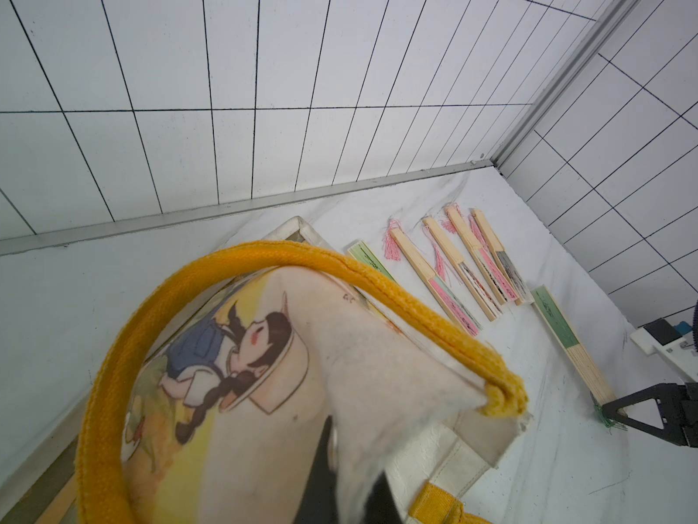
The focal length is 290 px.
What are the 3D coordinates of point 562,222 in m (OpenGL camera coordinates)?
(0.524, 0.090, -0.733)

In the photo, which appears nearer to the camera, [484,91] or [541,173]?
[484,91]

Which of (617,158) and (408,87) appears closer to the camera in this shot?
(408,87)

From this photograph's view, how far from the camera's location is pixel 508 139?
0.780m

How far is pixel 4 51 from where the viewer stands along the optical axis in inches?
8.91

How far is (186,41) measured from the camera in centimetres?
28.1

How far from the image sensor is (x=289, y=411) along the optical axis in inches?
4.31

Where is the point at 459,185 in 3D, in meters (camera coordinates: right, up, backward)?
(0.245, 0.159, -0.663)

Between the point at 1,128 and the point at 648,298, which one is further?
the point at 648,298

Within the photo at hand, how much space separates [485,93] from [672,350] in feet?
1.596

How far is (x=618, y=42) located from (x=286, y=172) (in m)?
0.692

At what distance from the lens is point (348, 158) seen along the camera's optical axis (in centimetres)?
52.1

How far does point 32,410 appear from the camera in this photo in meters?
0.256

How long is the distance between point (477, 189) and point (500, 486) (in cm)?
53.4

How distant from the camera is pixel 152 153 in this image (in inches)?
13.48

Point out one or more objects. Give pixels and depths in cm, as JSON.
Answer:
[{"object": "tote bag", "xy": [273, 362], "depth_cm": 12.0}]

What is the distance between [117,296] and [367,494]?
0.375 meters

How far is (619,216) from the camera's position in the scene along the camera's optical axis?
64.4 centimetres
